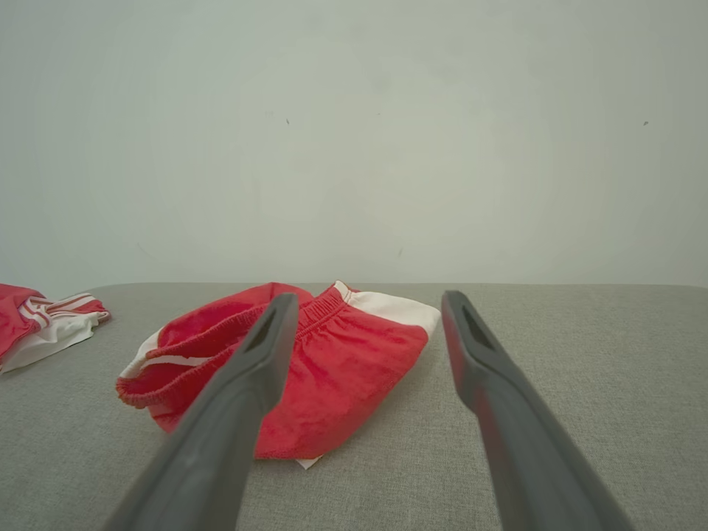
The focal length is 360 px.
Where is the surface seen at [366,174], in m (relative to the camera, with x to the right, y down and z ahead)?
(0.023, -0.163, 0.666)

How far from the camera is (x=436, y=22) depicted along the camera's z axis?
22.26 inches

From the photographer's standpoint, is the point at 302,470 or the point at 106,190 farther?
the point at 106,190

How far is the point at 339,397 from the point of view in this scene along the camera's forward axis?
0.246 meters

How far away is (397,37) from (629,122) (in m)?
0.382

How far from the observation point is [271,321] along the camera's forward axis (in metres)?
0.103

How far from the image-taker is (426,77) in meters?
0.591

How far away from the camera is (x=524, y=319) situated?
39.4 cm

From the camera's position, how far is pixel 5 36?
2.547ft

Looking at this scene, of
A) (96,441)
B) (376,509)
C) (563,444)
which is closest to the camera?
(563,444)

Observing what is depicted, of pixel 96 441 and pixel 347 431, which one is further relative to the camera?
pixel 96 441

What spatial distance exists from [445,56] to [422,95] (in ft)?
0.208

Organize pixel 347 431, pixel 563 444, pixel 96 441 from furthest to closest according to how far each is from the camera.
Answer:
1. pixel 96 441
2. pixel 347 431
3. pixel 563 444

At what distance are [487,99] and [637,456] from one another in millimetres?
533

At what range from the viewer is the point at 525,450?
0.060 m

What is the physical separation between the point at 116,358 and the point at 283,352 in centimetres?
40.2

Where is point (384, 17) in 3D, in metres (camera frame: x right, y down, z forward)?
(0.049, -0.385, 0.584)

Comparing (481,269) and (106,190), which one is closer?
(481,269)

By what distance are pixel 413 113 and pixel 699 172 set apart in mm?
459

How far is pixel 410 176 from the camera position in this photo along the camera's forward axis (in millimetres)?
645

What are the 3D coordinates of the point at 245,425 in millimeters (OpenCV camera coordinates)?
(-24, 35, 78)

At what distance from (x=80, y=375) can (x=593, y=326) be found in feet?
1.800

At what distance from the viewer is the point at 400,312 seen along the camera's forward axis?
301mm
